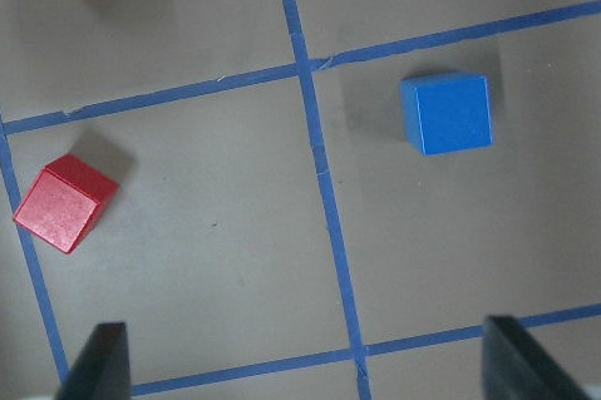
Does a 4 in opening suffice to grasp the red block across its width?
Yes.

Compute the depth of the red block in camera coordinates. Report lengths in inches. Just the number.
16.4

